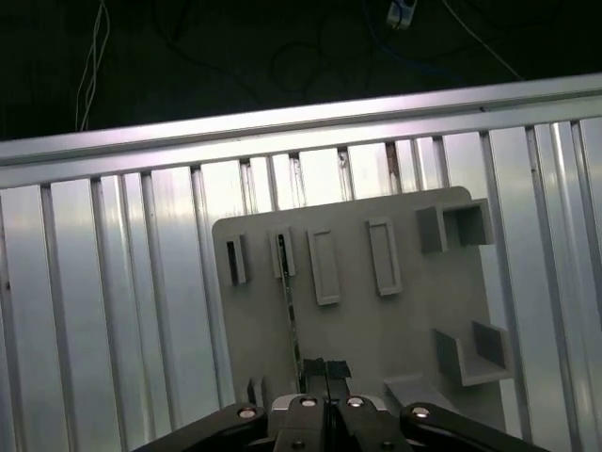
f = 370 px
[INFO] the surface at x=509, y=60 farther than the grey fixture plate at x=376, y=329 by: 34.7 in
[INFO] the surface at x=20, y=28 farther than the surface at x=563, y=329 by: 33.1 in
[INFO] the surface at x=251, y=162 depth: 11.9 in
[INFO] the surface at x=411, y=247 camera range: 11.6 in
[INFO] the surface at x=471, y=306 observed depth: 11.6 in
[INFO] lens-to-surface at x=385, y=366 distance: 11.4 in
